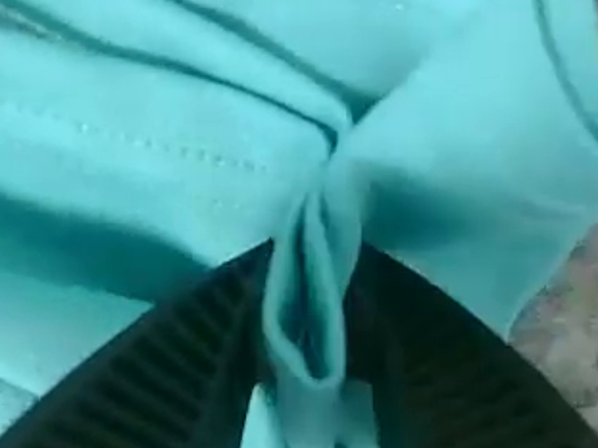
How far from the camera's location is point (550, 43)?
0.342 ft

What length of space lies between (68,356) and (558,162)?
3.00 inches

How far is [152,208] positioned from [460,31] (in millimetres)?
50

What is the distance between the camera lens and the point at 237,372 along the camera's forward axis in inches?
4.34

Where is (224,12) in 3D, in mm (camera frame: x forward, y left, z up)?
(111, 10, 27)

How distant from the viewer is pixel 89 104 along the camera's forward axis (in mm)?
115

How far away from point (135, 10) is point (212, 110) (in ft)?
0.053

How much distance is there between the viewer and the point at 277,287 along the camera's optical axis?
0.123 metres

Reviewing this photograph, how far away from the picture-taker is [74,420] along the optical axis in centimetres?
9.5

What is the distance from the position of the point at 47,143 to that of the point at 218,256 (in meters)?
0.029

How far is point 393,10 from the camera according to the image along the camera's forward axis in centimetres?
10.9

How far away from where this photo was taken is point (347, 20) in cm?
11.0

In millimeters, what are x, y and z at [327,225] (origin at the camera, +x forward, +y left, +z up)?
(122, -4, 0)

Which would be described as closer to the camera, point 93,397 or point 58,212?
point 93,397

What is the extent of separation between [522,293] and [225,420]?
5.0cm

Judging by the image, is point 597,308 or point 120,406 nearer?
point 120,406

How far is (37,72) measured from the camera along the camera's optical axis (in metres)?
0.113

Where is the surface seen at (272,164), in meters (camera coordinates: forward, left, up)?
(0.119, 0.004, 0.008)

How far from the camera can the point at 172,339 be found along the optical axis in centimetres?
10.8

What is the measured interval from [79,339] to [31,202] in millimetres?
22
